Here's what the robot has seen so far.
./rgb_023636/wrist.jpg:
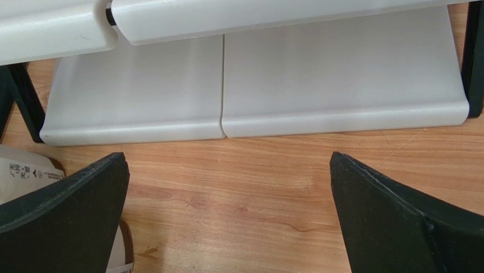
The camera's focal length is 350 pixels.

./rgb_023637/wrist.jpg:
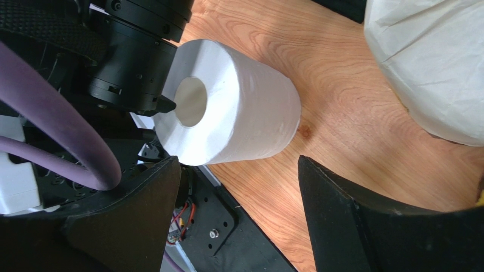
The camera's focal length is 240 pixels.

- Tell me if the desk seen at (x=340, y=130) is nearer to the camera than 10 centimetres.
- no
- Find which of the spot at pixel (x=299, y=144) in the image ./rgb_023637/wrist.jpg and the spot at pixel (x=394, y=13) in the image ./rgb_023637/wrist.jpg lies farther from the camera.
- the spot at pixel (x=299, y=144) in the image ./rgb_023637/wrist.jpg
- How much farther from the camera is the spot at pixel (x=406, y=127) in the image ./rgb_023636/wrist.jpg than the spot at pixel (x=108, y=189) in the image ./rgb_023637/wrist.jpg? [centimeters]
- 25.7 centimetres
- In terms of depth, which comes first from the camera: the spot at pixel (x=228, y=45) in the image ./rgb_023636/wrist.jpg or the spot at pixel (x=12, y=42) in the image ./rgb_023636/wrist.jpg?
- the spot at pixel (x=12, y=42) in the image ./rgb_023636/wrist.jpg
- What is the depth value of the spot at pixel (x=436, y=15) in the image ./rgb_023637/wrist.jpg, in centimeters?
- 8.6 centimetres
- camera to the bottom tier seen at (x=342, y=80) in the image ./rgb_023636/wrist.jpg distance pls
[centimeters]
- 34.8 centimetres
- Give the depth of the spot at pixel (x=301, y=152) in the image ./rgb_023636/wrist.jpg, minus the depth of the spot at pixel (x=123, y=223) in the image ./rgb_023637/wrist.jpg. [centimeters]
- 28.4 centimetres
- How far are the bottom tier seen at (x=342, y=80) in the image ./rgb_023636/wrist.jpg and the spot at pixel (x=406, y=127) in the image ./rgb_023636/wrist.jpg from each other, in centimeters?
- 7.6 centimetres
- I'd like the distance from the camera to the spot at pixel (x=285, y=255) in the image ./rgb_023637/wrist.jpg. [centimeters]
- 24.6 centimetres
